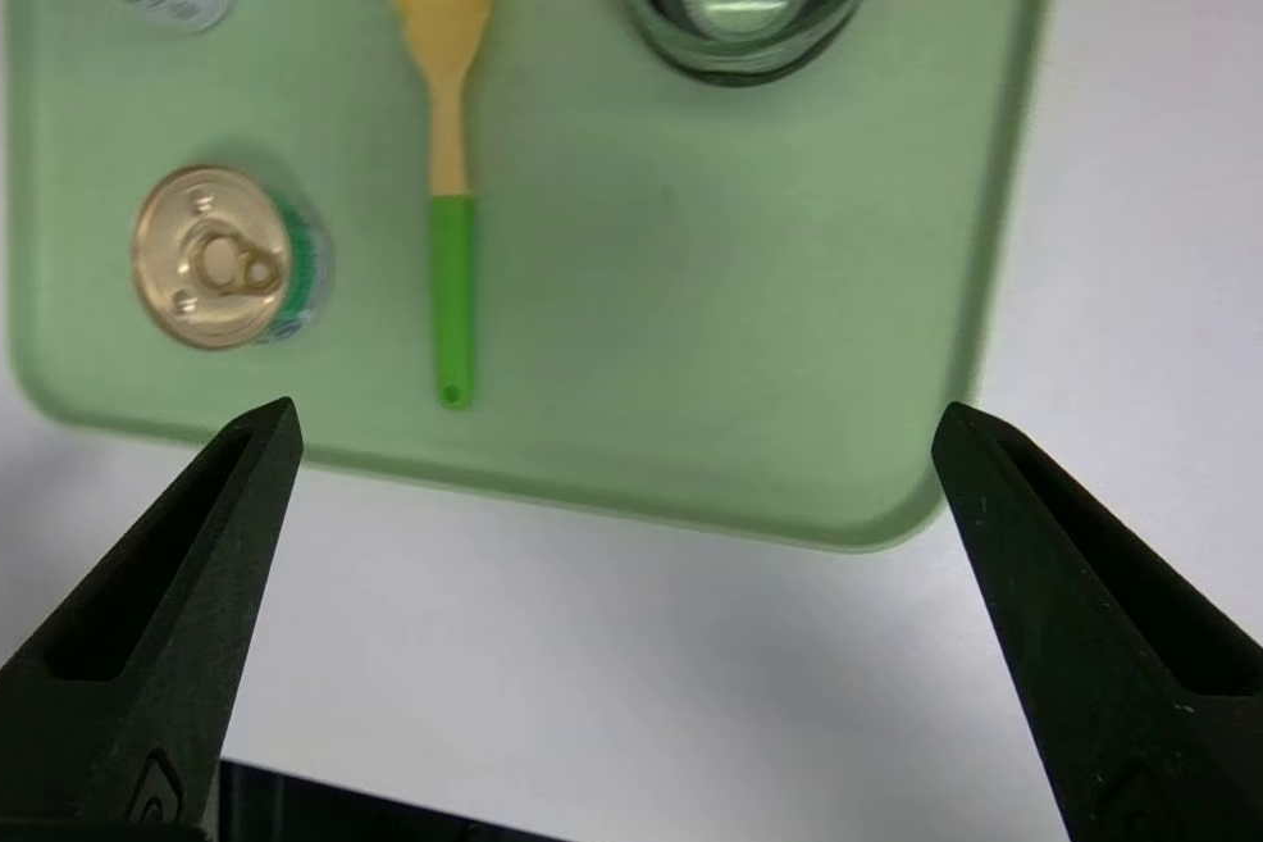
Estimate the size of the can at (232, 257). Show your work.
True size ≈ 7.2 cm
Edges: (131, 257), (328, 257)
Size in pixels = 328 - 131 = 197 px
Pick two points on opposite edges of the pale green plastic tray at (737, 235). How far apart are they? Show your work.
True size ≈ 38.6 cm
Edges: (12, 274), (992, 274)
Size in pixels = 992 - 12 = 980 px
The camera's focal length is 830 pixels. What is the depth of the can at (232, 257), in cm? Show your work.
Depth = focal length · true size / size in pixels = 830 · 7.2 / 197 = 30.3 cm
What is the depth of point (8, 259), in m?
0.353
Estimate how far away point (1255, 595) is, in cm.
26.6
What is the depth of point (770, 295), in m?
0.287
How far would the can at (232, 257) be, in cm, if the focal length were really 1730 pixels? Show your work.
Depth = focal length · true size / size in pixels = 1730 · 7.2 / 197 = 63.2 cm
